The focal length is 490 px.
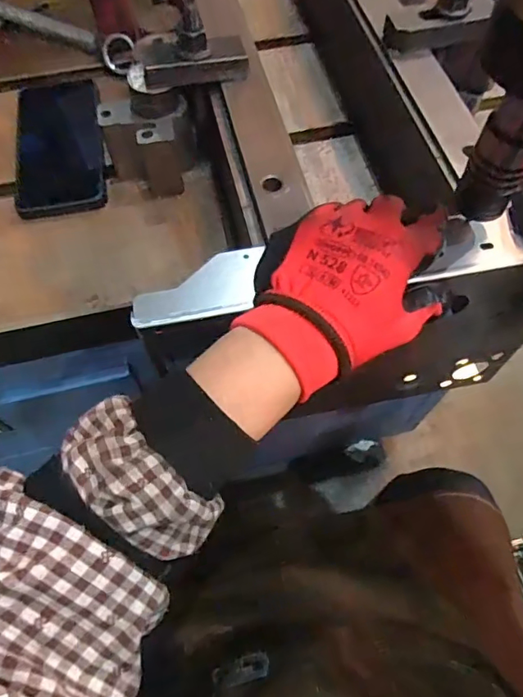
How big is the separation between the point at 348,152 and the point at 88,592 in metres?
0.423

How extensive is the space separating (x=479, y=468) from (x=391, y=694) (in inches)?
30.35

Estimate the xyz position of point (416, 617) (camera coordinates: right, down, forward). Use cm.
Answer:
(14.7, 25.5, 46.3)

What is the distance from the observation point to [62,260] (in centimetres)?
41.6

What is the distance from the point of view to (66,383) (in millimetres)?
494

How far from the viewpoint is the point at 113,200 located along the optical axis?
1.451ft

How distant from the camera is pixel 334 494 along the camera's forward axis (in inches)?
42.60

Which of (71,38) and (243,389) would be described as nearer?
(243,389)

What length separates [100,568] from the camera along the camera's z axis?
0.659 ft

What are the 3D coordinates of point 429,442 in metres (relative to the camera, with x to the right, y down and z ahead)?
(0.381, 0.212, 1.104)

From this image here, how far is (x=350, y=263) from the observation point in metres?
0.255

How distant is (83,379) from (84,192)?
183 mm

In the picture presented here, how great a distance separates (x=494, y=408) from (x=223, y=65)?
92.7 centimetres

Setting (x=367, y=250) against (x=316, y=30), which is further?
(x=316, y=30)

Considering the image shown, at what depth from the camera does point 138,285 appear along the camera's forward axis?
401mm

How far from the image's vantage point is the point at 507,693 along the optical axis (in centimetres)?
40.2

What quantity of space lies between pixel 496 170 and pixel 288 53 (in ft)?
1.191

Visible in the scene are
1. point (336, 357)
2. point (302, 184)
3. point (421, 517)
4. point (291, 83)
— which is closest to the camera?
point (336, 357)

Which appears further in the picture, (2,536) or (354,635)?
(354,635)

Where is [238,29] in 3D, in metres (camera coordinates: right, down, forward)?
(-0.019, -0.266, 0.407)

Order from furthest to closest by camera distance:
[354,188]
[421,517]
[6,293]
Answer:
[421,517] > [354,188] > [6,293]

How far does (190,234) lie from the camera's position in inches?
16.85

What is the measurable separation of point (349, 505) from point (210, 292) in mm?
891
